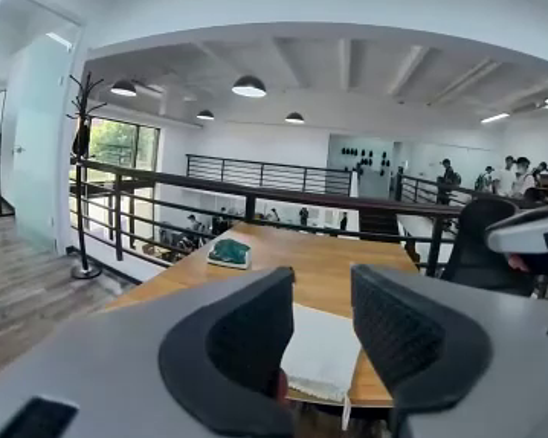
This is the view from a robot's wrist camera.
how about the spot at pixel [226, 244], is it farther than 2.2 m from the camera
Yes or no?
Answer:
No
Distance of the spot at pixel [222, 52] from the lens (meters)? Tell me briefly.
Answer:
Approximately 4.24 m.
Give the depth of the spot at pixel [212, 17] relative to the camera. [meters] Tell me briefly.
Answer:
Somewhere near 1.30 m.
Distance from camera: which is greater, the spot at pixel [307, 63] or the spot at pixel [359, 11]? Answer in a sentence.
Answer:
I think the spot at pixel [307, 63].
